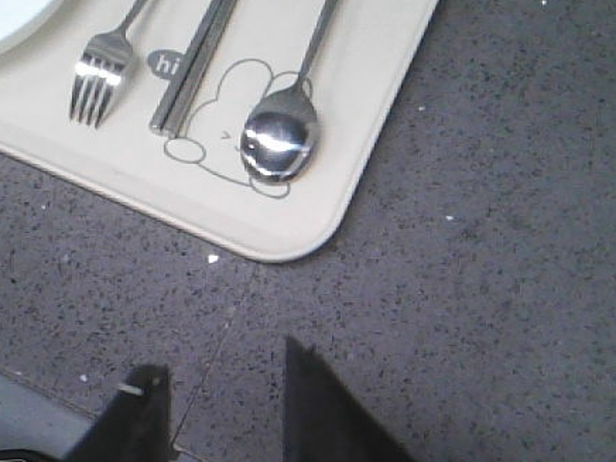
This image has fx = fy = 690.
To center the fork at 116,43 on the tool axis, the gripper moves 0.057 meters to the left and 0.032 meters up.
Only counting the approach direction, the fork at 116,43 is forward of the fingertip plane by 0.267 meters.
